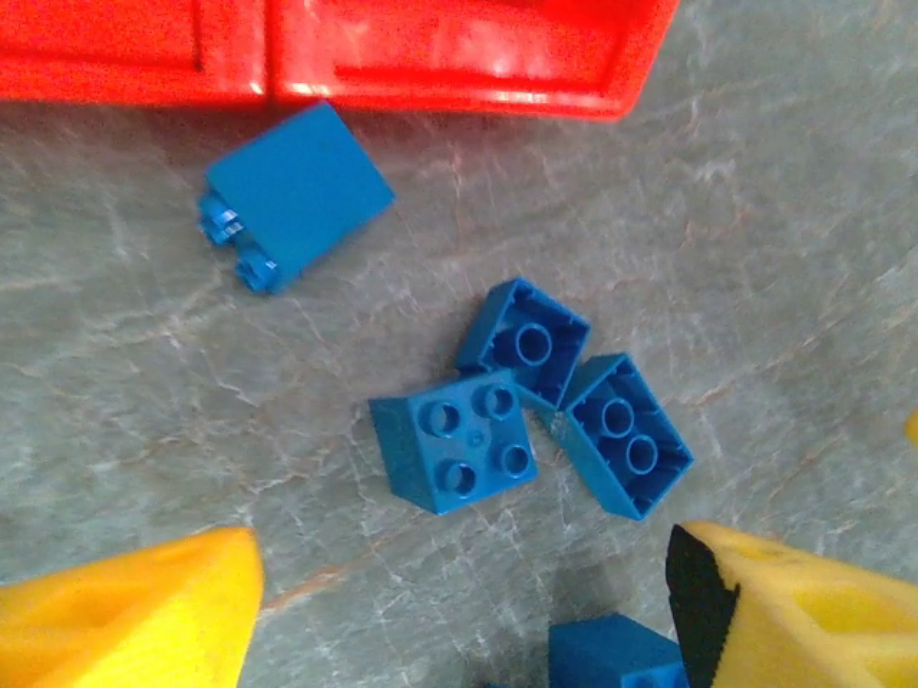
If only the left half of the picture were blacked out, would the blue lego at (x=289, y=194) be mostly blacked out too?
yes
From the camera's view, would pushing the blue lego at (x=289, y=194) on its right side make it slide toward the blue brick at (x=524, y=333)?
no
